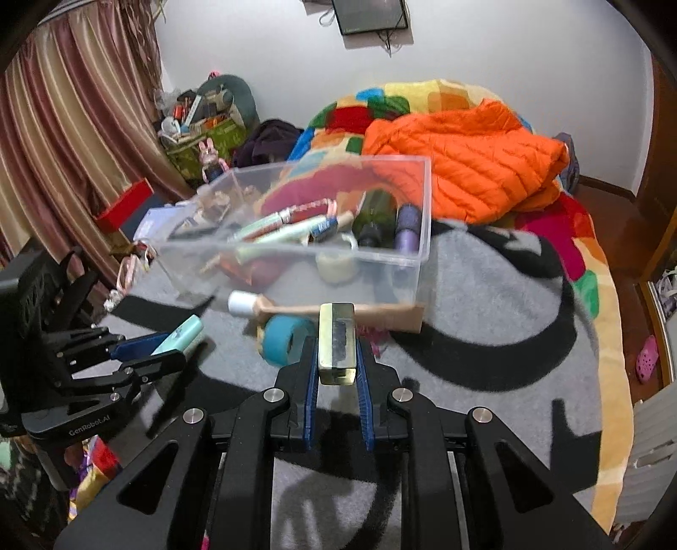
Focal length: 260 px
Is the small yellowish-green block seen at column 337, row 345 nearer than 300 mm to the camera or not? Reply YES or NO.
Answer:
YES
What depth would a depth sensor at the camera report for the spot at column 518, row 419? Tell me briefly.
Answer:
Around 118 mm.
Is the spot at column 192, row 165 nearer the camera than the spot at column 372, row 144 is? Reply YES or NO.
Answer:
NO
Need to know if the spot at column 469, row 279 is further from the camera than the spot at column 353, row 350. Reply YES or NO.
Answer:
YES
